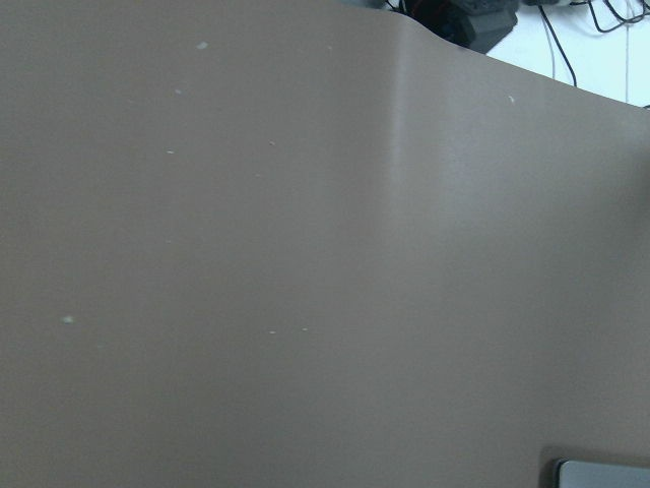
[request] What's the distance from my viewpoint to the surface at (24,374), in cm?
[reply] 28.7 centimetres
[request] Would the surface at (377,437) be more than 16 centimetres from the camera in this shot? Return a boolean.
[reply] true
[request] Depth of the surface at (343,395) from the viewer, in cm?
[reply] 33.9 centimetres
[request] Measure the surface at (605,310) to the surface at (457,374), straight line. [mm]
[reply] 158 millimetres
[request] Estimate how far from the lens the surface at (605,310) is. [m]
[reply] 0.415 metres
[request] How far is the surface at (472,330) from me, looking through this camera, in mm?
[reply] 376 millimetres
